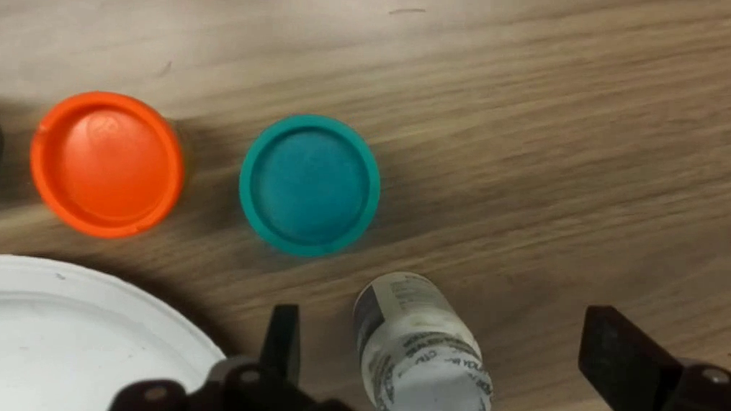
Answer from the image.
> What's the distance from my viewpoint to the teal-topped tub seen at (310, 186)? Roughly is fine.
195 mm
> Any idea how wide the teal-topped tub seen at (310, 186) is? Roughly is fine.
51 mm
> Let me know the depth of the orange-lidded tub seen at (109, 165). Roughly is fine.
187 mm
> If you measured straight from the orange-lidded tub seen at (109, 165) to the white bottle seen at (424, 355) with a ruler, what would you get? Roughly is fine.
128 mm
> Work out how far the white bottle is from the camera's viewpoint. Roughly is fine.
176 mm
